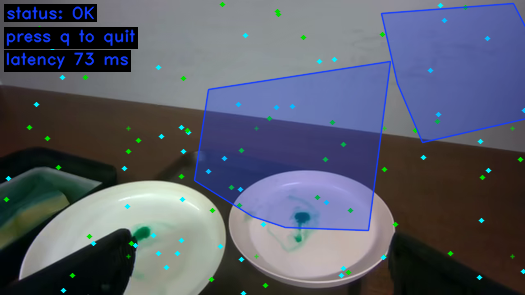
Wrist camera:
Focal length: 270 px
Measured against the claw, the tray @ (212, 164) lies left.
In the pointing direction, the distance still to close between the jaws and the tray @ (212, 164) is three hundred thirty-seven millimetres.
